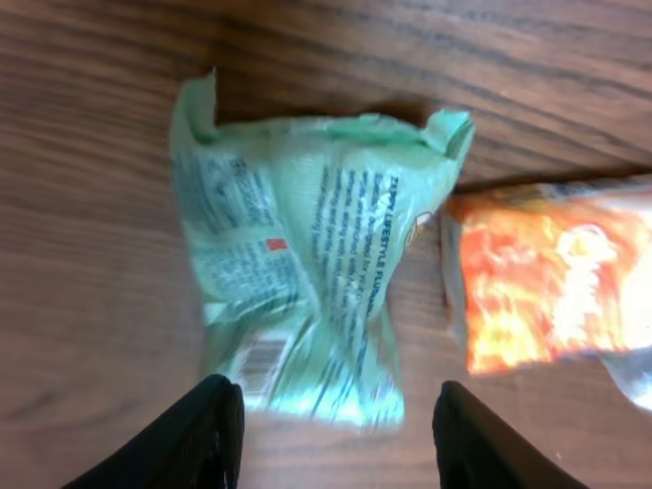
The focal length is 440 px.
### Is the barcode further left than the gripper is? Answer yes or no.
yes

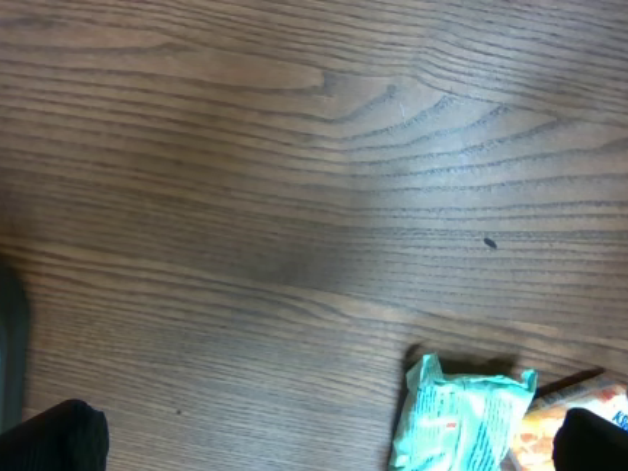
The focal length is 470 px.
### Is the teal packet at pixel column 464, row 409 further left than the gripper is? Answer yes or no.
no

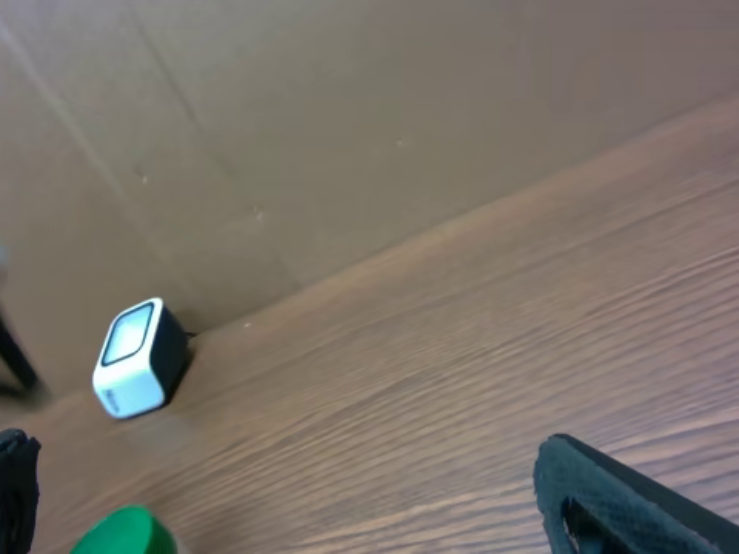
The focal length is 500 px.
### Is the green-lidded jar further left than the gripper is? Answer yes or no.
yes

